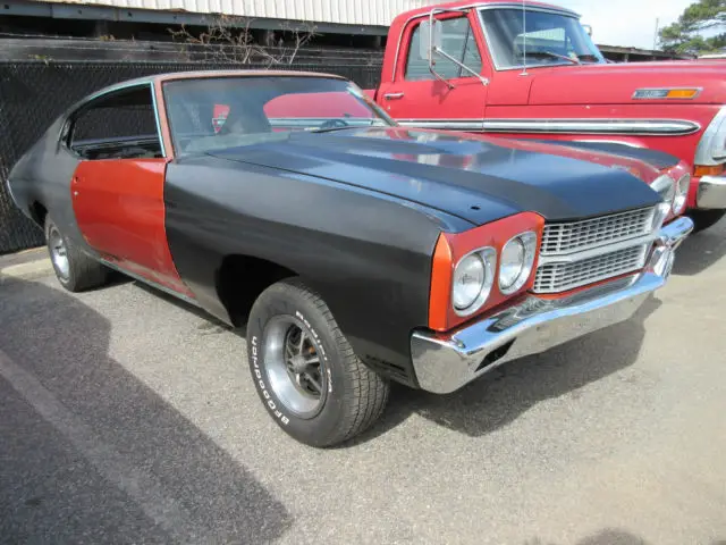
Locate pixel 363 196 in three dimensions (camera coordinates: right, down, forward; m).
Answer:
(0.00, -0.28, 2.21)

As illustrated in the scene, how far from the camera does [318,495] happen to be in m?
2.31

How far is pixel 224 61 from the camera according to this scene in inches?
355

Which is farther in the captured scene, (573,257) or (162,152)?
(162,152)

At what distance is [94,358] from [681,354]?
134 inches

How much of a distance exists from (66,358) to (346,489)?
7.01ft

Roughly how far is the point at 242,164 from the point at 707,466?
2356mm

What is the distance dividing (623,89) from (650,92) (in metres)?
0.20

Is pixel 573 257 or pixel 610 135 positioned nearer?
pixel 573 257

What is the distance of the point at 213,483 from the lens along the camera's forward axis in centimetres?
240

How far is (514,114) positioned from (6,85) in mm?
4779

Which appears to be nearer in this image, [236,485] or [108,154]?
[236,485]

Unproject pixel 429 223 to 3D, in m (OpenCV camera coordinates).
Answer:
(0.22, -0.16, 1.99)

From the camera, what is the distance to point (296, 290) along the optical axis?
2.44 m

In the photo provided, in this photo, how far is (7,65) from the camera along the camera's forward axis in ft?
18.6

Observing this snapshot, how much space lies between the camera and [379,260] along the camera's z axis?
206 centimetres

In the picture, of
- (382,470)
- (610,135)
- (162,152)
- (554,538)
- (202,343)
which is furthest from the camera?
(610,135)

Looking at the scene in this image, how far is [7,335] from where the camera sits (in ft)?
13.0

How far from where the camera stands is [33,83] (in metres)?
5.91

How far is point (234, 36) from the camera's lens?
11.3 metres

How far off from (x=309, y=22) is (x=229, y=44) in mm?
2687

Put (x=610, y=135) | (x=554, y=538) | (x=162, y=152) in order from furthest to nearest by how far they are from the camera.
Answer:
(x=610, y=135), (x=162, y=152), (x=554, y=538)

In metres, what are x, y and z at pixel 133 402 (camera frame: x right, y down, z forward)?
(-1.17, 0.66, 3.03)
